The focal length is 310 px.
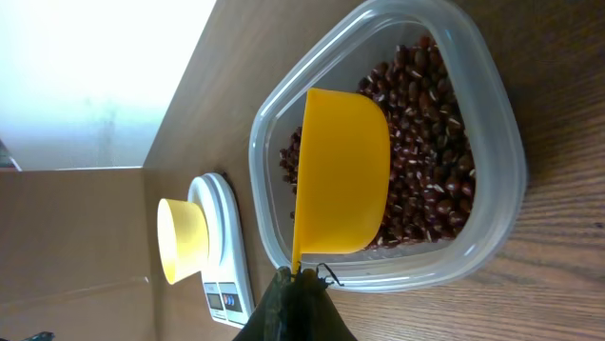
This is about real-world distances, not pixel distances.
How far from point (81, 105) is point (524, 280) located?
82.8cm

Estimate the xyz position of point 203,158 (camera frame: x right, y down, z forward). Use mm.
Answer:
(-178, -21, 553)

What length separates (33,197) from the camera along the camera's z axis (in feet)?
3.147

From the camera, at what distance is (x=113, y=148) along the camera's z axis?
0.936 meters

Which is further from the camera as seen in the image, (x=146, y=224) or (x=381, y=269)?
(x=146, y=224)

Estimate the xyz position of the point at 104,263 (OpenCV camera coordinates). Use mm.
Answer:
(-664, 311, 1020)

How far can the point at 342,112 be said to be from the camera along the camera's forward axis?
103mm

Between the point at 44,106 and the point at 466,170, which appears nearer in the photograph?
the point at 466,170

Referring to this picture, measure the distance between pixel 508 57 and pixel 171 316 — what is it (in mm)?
911

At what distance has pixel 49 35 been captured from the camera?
1.576ft

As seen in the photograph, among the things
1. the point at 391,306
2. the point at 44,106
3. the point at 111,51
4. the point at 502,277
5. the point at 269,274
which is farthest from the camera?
the point at 44,106

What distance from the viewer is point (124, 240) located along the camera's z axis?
106.7 cm

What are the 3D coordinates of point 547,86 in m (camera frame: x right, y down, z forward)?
(0.111, -0.038, 0.139)

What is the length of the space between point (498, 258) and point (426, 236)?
47 mm

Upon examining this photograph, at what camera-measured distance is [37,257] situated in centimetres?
93.2

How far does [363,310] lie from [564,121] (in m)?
0.179

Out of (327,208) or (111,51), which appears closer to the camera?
(327,208)

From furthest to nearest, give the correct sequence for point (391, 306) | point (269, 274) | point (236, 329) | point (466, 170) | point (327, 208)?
point (236, 329) → point (269, 274) → point (391, 306) → point (466, 170) → point (327, 208)

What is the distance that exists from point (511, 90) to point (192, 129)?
21.84 inches

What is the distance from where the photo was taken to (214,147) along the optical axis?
1.652ft

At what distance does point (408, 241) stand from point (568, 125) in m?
0.086

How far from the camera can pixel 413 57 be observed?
145 millimetres

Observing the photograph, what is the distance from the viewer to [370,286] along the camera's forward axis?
13.6 centimetres
